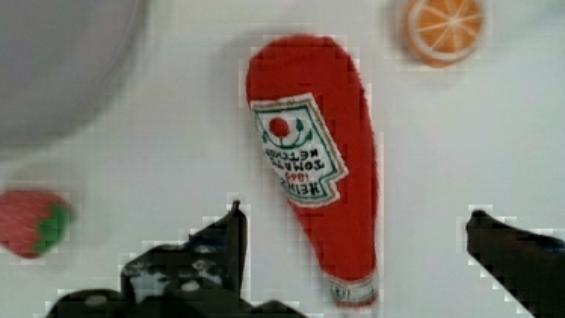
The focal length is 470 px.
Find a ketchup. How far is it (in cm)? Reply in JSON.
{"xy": [319, 190], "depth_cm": 27.7}
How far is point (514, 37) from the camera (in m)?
0.30
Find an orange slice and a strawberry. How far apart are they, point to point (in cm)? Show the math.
Orange slice: at (443, 23), depth ≈ 27.9 cm
Strawberry: at (23, 224), depth ≈ 29.1 cm
Gap across the image ≈ 28.4 cm
Depth gap = 29.1 − 27.9 = 1.2 cm
Total distance = √(gap across the image² + depth gap²) = √(28.4² + 1.2²) = 28.4 cm
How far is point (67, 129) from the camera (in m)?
0.31
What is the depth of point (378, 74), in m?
0.30
